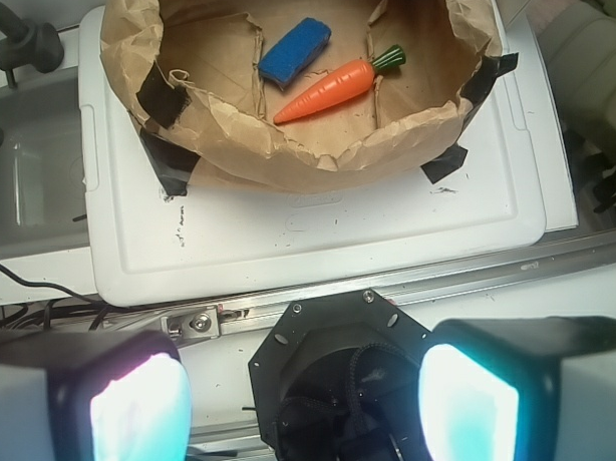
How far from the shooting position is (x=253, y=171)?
194mm

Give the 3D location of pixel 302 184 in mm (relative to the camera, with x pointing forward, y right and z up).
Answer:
(195, -3, 27)

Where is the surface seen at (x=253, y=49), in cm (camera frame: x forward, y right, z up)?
(30.0, -5.0, 16.8)

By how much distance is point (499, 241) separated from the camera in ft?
0.964

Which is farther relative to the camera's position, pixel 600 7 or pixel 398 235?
pixel 600 7

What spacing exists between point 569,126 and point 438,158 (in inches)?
13.47

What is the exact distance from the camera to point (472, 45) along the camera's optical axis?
209mm

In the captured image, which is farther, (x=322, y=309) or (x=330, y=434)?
(x=322, y=309)

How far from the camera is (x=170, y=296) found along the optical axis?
282mm

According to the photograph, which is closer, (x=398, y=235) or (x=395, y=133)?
(x=395, y=133)

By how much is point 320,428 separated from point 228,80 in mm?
289

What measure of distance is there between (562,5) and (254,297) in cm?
53.4

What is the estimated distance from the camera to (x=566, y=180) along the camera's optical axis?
0.304 meters

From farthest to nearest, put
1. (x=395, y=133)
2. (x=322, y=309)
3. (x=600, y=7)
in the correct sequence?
(x=600, y=7) > (x=322, y=309) > (x=395, y=133)

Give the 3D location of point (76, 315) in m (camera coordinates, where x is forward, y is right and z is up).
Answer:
(0.298, -0.224, -0.082)

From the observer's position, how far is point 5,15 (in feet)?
0.811

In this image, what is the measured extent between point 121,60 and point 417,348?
0.971ft

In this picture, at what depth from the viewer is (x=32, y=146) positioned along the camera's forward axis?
1.192 ft

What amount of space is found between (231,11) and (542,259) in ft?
1.210

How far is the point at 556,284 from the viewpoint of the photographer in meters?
0.304

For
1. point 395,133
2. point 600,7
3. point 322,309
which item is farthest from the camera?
point 600,7

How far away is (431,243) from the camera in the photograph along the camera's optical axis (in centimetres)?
29.2

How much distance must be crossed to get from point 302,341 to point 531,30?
371mm
